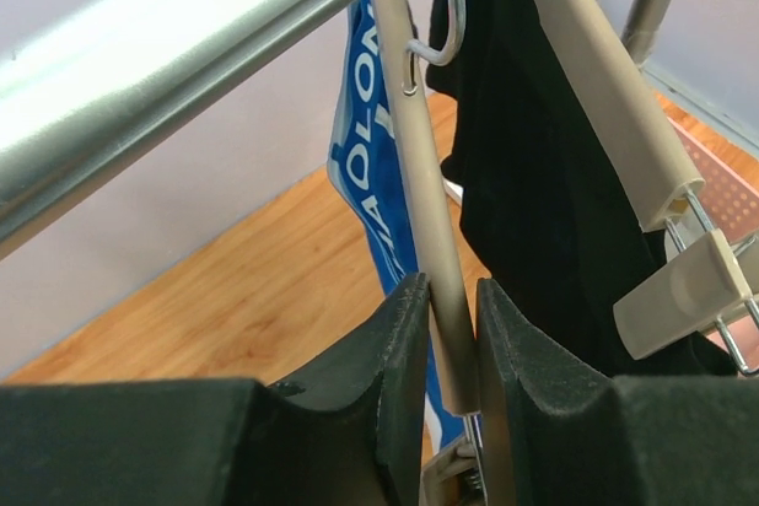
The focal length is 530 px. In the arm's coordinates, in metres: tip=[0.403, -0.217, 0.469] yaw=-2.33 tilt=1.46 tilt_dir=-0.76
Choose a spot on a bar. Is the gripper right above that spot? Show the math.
Bar: at (35, 130)
Going straight down, the gripper lands at: (449, 282)
Error right in the picture ≈ -0.048 m
Error up in the picture ≈ -0.026 m (measured in the arm's xy plane; from this camera angle, the point appears above the landing spot)
Picture right, in the arm's axes = (cos(yaw), sin(yaw)) = (cos(-2.33), sin(-2.33)) = (-0.688, -0.725)
Picture up, in the arm's axes = (-sin(yaw), cos(yaw)) = (0.725, -0.688)
Move = error right × picture right + error up × picture up = -0.048 × (-0.688, -0.725) + (-0.026) × (0.725, -0.688) = (0.014, 0.053) m
Goal = tip + move = (0.403, -0.217) + (0.014, 0.053) = (0.417, -0.164) m
Length of the move = √(0.014² + 0.053²) = 0.055 m
Lined up (within 0.02 m)? 0.055 ≥ 0.02, so no
